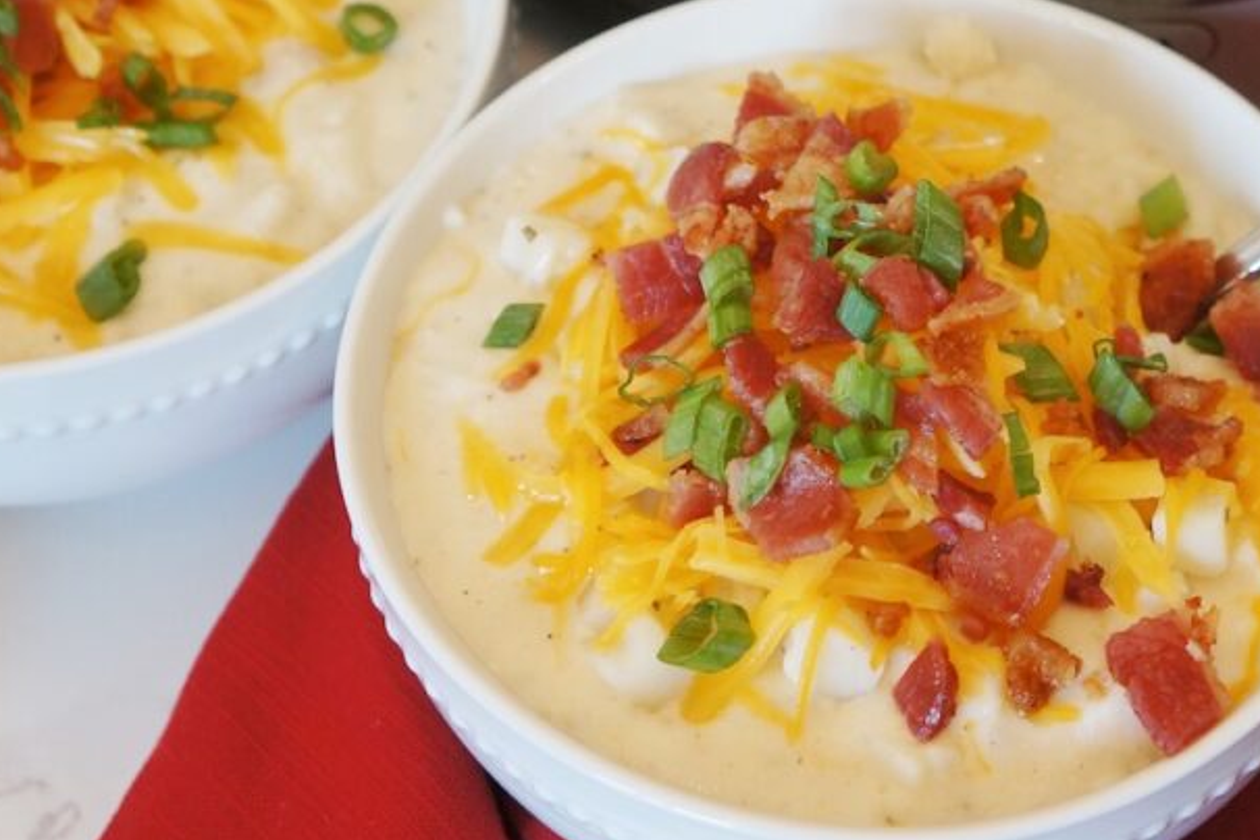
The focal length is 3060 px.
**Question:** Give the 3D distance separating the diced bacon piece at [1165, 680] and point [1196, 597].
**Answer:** 0.8 inches.

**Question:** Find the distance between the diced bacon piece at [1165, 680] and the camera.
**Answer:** 17.0 inches.

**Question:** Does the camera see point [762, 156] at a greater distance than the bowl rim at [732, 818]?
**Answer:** Yes.

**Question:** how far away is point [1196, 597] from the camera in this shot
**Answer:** 17.6 inches.

